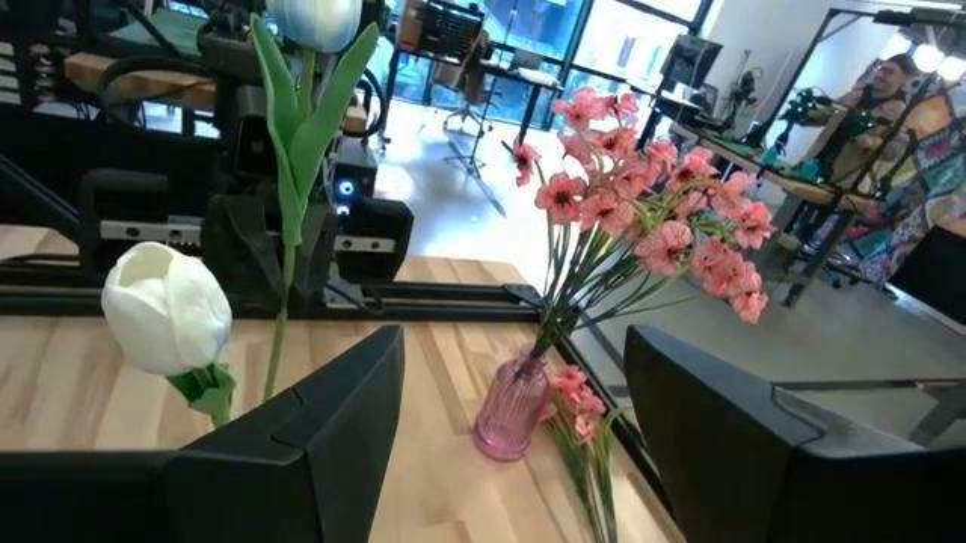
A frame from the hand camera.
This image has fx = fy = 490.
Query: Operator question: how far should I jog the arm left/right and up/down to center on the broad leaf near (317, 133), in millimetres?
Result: Left 85 millimetres, up 34 millimetres
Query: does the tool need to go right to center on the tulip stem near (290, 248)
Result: No
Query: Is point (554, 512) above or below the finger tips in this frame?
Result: Below
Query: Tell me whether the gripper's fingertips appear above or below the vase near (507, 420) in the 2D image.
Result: Above
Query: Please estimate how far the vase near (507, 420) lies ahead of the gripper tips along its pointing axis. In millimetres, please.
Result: 326 millimetres
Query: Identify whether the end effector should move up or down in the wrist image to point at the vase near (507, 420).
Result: Down
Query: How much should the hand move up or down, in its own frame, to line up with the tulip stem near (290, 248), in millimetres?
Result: Down 21 millimetres
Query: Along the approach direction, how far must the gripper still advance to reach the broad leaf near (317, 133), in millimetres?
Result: 133 millimetres
